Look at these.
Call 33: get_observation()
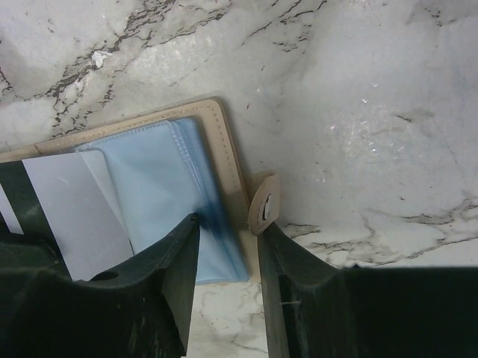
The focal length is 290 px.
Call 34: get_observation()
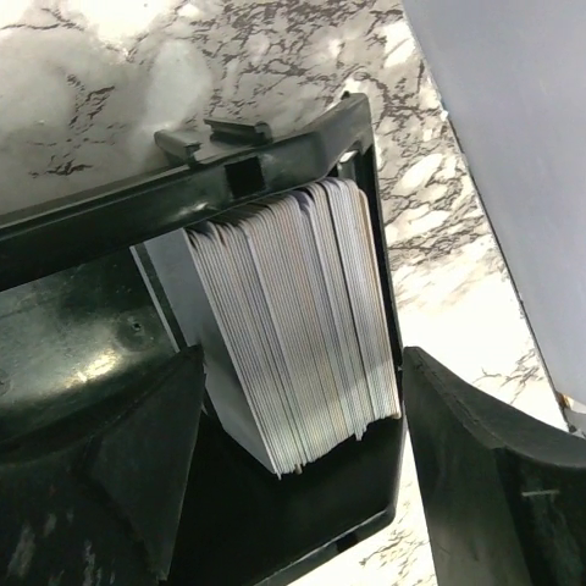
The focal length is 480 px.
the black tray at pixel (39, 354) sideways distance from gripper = Left by 89 millimetres
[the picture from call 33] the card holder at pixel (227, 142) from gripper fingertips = 40 millimetres
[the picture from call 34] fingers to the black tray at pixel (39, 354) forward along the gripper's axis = 7 millimetres
